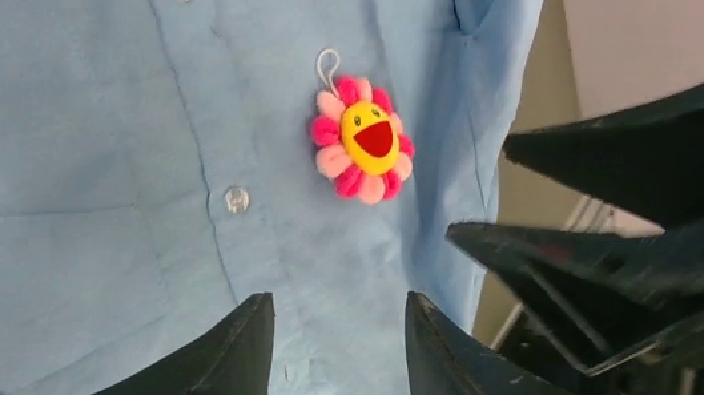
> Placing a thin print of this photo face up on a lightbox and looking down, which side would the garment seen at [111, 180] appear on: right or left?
left
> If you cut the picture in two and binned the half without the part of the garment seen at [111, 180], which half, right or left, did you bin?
right
